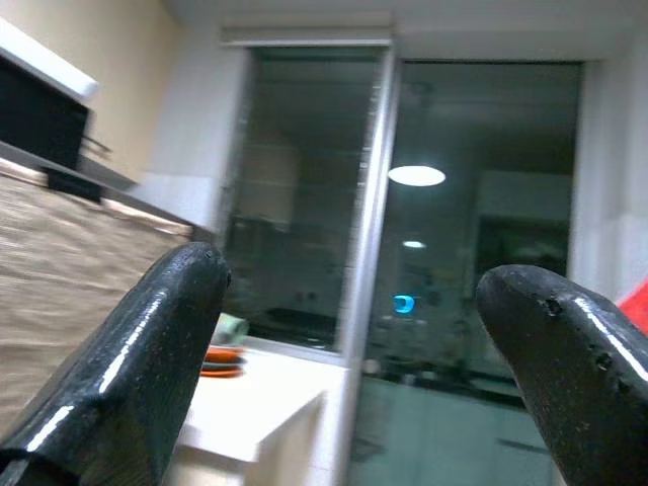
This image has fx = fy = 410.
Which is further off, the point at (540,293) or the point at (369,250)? The point at (369,250).
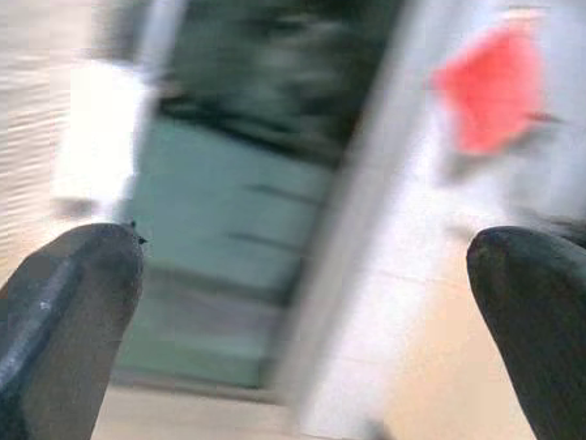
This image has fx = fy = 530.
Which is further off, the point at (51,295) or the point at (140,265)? The point at (140,265).
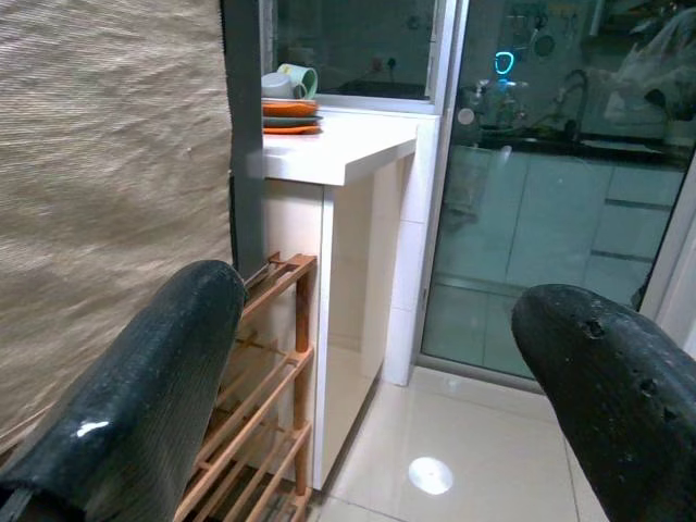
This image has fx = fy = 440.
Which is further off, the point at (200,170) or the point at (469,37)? The point at (469,37).
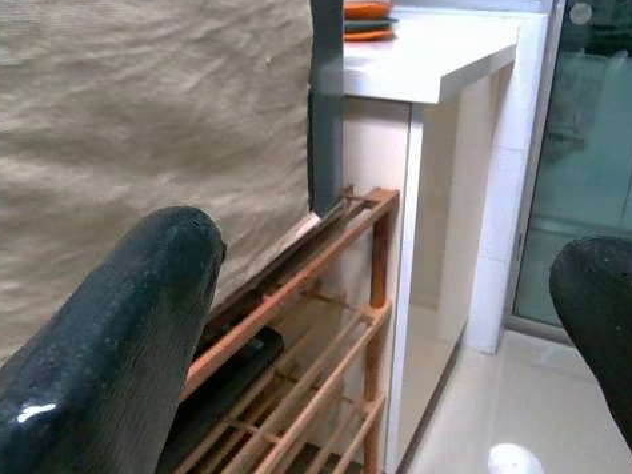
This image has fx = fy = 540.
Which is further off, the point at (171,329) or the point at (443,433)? The point at (443,433).
